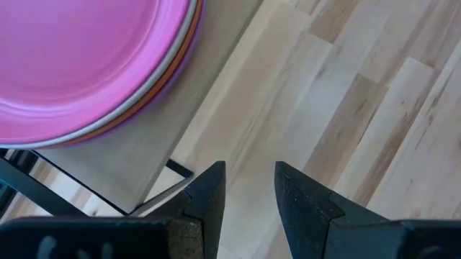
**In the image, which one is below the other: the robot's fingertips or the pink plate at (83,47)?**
The robot's fingertips.

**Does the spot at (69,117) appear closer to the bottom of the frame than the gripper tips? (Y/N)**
N.

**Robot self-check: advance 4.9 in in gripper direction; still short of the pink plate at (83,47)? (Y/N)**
N.

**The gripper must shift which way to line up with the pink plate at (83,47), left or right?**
Left.

